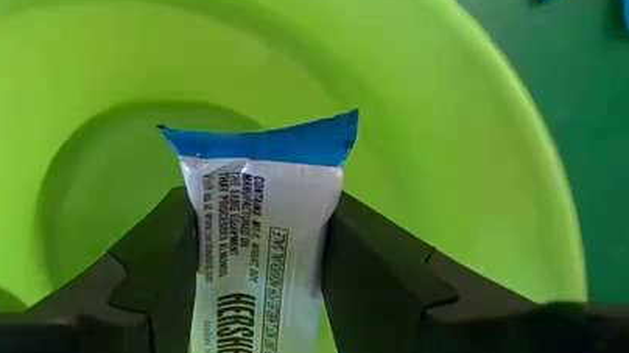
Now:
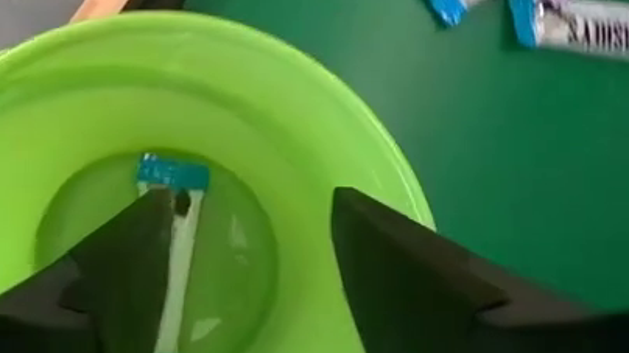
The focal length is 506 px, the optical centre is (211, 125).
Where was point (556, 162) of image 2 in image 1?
out of view
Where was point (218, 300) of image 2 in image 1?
hidden
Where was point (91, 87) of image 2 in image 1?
[127, 0]
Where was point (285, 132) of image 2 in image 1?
[357, 86]
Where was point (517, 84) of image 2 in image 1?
[617, 79]
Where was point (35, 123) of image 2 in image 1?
[54, 36]
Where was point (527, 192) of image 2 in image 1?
[614, 204]
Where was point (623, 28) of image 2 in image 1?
out of view
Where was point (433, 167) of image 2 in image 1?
hidden
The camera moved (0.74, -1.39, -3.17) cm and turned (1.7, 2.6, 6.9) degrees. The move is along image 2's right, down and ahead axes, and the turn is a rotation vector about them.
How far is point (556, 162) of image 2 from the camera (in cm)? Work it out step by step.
Same point in image 1: out of view, so can't triangulate
Estimated depth ≈ 26.2 cm
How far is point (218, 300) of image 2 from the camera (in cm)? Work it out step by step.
Same point in image 1: hidden, so can't triangulate
Estimated depth ≈ 23.1 cm
